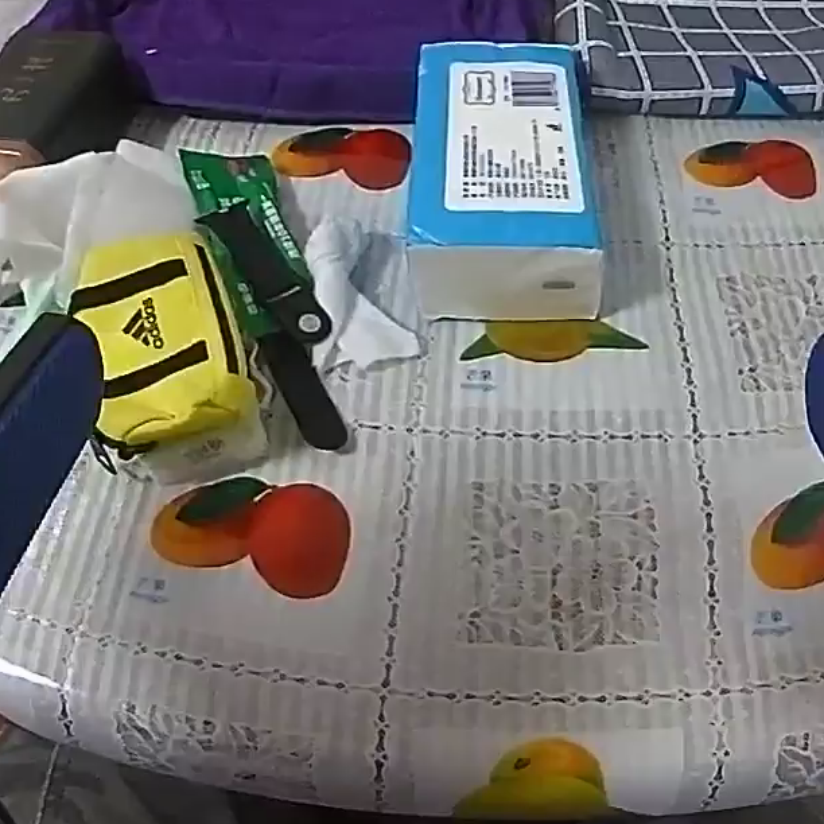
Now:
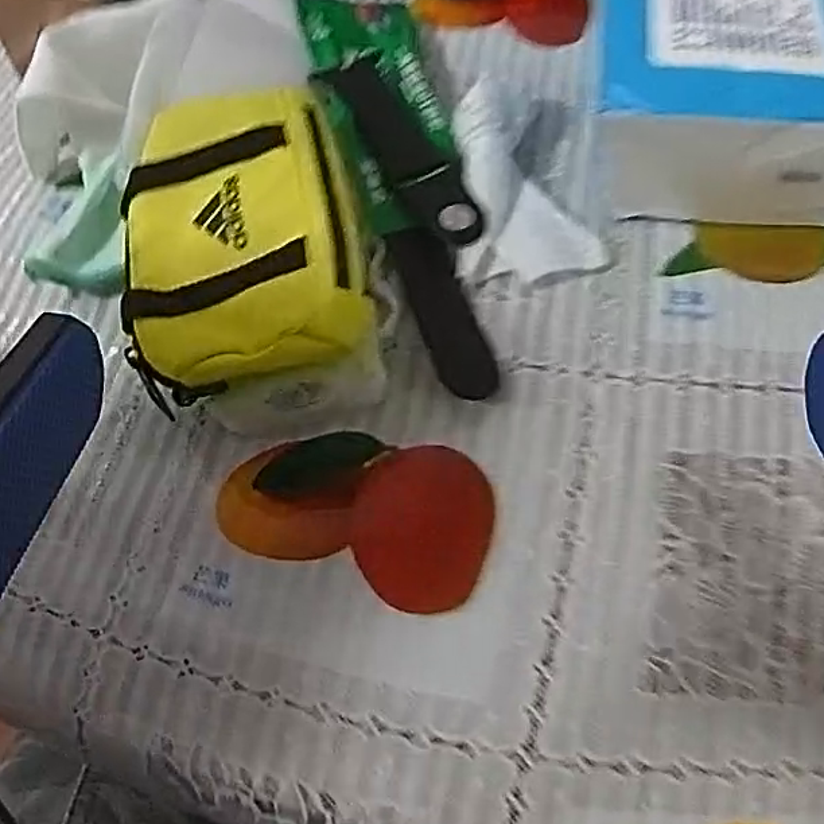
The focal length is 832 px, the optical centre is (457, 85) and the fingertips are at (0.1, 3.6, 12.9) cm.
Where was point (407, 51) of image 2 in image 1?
[268, 198]
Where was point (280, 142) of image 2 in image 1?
[182, 272]
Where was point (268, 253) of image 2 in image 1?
[179, 351]
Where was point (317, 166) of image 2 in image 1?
[209, 288]
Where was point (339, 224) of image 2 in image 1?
[228, 329]
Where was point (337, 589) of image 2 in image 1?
[242, 584]
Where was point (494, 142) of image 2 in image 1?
[334, 268]
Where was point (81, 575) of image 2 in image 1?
[54, 590]
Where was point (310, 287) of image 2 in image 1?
[211, 373]
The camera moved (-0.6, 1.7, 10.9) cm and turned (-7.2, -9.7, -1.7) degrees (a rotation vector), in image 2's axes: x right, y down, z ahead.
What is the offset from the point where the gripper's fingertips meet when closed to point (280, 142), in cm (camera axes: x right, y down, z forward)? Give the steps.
Same point in image 1: (182, 272)
Lens distortion: too large to triangulate
Depth by eye ≈ 26.2 cm
Right of the camera = (x − centre x) × depth / focal length = (280 − 457) × 26.2 / 832 = -5.6 cm
Down from the camera = (y − centre y) × depth / focal length = (142 − 85) × 26.2 / 832 = 1.8 cm
Offset = (right, down, depth) − fingertips = (-5.6, 1.8, 26.2) − (0.1, 3.6, 12.9) = (-5.7, -1.8, 13.3) cm
Between the fingers? no
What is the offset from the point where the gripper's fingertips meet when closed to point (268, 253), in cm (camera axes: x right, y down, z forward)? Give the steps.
Same point in image 1: (179, 351)
Lens distortion: too large to triangulate
Depth by eye ≈ 23.6 cm
Right of the camera ≈ -5.5 cm
Down from the camera ≈ 5.0 cm
Offset = (right, down, depth) − fingertips = (-5.5, 5.0, 23.6) − (0.1, 3.6, 12.9) = (-5.6, 1.4, 10.7) cm
Between the fingers? no
